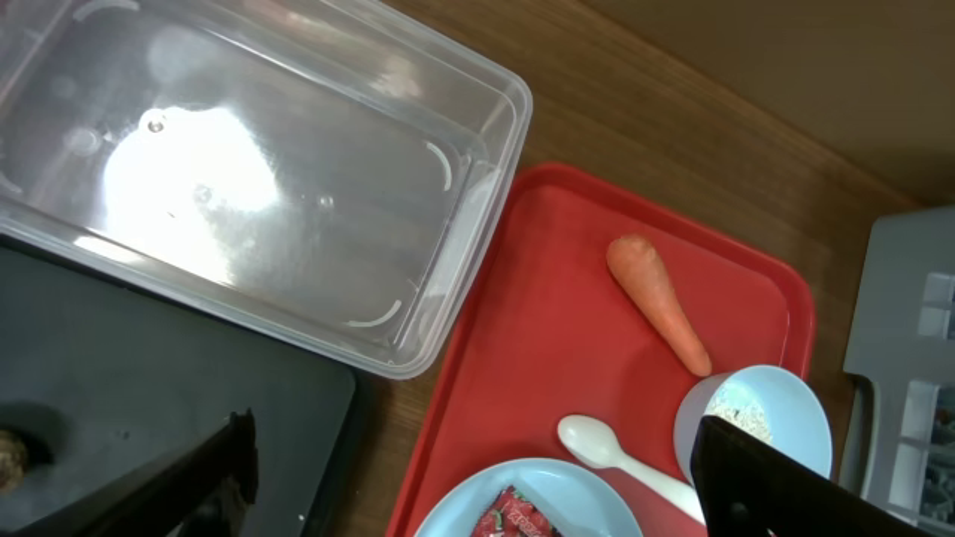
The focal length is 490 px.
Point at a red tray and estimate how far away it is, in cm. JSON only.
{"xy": [558, 352], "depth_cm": 37.2}
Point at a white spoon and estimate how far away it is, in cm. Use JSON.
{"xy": [588, 437], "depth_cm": 35.6}
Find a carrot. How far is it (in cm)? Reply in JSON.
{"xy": [634, 261], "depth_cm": 36.0}
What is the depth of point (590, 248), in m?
0.389
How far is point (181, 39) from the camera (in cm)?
33.4
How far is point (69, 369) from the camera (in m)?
0.294
